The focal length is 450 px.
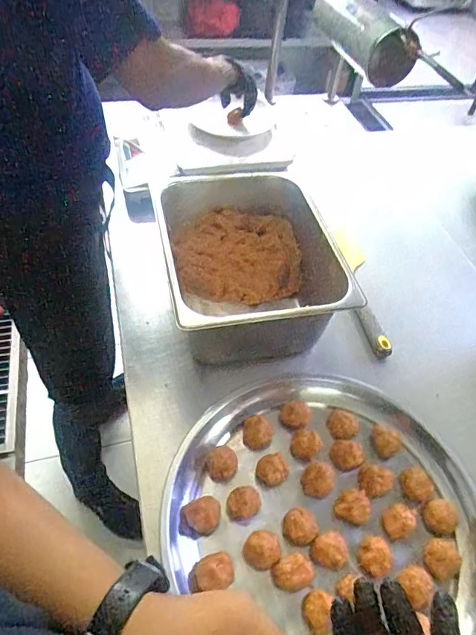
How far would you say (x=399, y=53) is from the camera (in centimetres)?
69.4

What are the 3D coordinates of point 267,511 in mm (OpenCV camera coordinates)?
(38, 248, 580)

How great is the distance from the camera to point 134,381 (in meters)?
0.699

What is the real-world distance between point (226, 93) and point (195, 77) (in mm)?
207

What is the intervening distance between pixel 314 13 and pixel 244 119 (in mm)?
1859

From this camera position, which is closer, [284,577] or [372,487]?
[284,577]

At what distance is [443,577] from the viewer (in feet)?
1.773

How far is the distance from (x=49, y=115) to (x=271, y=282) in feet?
1.405

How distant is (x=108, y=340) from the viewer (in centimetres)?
111.1

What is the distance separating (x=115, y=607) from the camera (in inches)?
12.42

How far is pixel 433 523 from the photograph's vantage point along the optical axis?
56.8cm

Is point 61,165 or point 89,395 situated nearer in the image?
point 61,165

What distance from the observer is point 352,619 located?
12.00 inches

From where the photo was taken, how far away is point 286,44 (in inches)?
99.83

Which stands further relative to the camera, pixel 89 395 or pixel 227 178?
pixel 89 395

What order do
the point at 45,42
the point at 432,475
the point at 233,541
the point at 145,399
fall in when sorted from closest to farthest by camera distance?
the point at 45,42
the point at 233,541
the point at 432,475
the point at 145,399

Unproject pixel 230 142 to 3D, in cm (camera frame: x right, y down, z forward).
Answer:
(-1.6, -38.6, 99.6)

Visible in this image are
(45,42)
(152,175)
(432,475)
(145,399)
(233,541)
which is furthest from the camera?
(152,175)

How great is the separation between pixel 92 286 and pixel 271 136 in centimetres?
52.4

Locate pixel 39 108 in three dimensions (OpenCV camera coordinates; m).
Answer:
(-0.286, -0.301, 0.650)

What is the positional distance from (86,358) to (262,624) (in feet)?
2.954

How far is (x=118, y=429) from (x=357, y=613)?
4.349 ft

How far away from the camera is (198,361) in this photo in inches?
27.74
